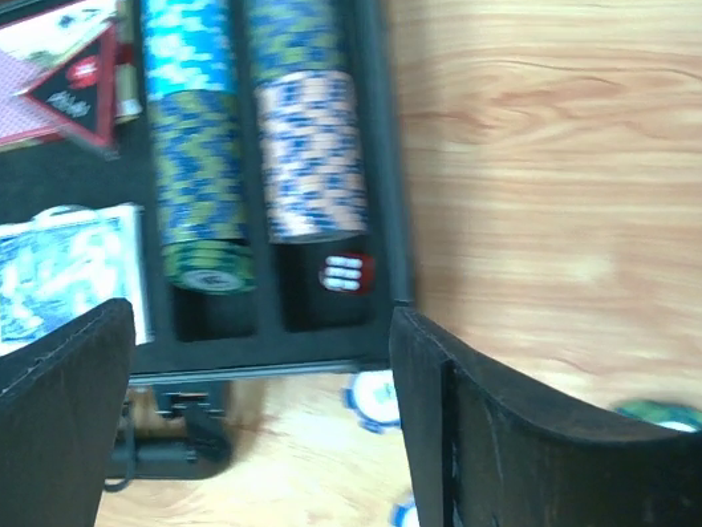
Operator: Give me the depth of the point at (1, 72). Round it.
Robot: The depth is 27 cm.
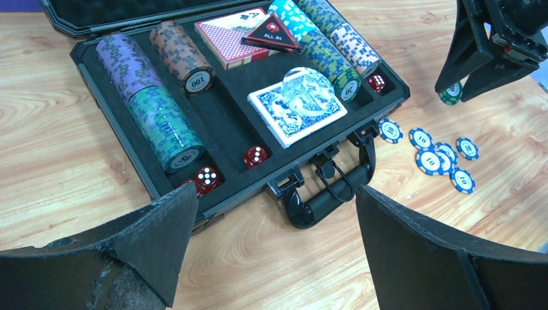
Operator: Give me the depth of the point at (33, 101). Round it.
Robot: The depth is 28 cm.
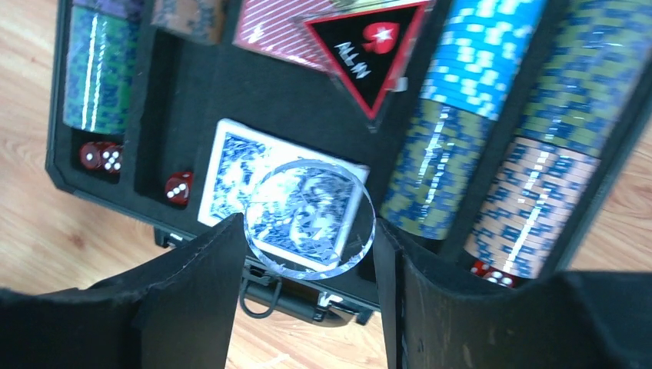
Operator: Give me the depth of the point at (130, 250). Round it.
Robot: The depth is 29 cm.
